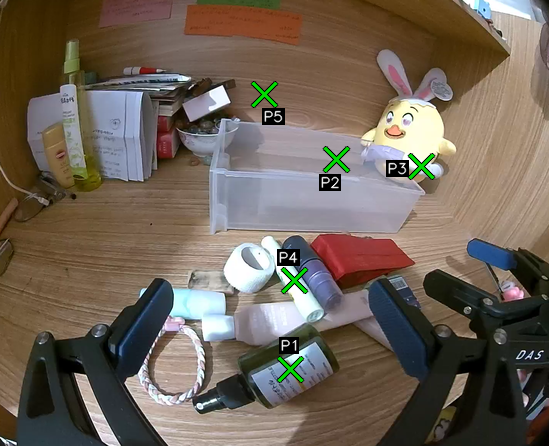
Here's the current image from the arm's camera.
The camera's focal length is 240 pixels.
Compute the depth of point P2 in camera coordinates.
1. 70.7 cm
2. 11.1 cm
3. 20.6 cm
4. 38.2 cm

4

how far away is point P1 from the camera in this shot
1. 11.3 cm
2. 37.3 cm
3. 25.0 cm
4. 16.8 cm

1

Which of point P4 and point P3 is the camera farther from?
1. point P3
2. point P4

1

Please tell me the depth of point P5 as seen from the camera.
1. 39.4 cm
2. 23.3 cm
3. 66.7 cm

1

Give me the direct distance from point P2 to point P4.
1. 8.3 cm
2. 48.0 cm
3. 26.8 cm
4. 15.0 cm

3

